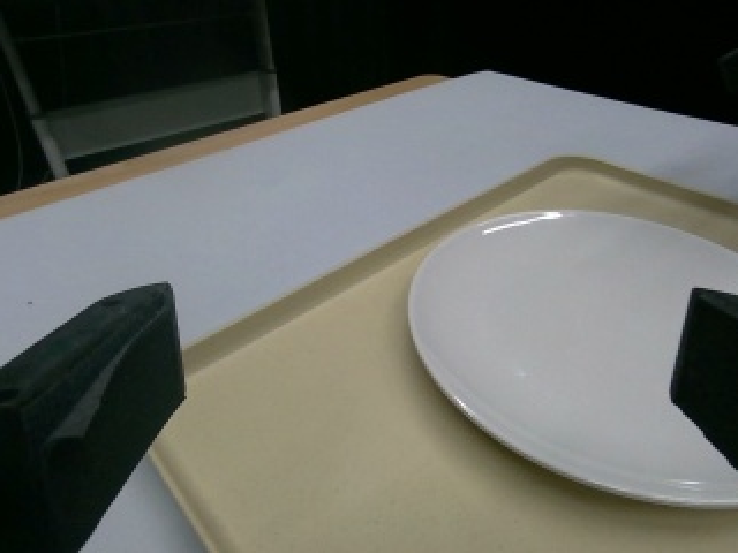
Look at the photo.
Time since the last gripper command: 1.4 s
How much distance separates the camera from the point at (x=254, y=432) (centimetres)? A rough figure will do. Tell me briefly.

I'd estimate 22 cm.

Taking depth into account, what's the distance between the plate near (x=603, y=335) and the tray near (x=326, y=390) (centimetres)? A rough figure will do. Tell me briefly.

I get 14 cm.

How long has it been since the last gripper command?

1.4 seconds

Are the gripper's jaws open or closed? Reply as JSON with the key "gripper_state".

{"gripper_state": "open"}

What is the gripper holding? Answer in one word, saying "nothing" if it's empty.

Nothing

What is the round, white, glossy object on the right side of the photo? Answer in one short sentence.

It is a plate.

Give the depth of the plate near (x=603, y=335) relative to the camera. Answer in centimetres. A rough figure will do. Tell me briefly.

Roughly 26 cm.

